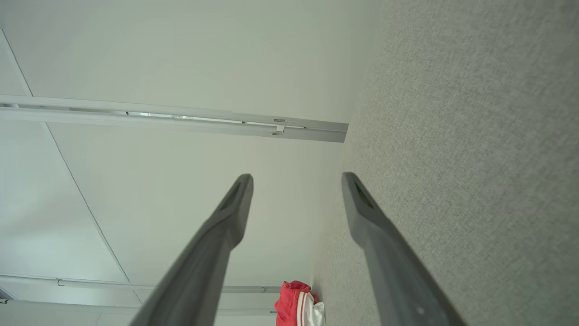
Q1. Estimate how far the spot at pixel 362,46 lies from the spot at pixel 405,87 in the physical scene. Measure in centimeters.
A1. 46.3 centimeters.

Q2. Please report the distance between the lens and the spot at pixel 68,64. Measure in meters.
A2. 0.624 meters.

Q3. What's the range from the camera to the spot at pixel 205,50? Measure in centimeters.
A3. 62.0 centimeters.

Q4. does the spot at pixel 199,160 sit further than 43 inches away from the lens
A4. No.

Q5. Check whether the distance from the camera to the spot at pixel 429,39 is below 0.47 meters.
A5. Yes.

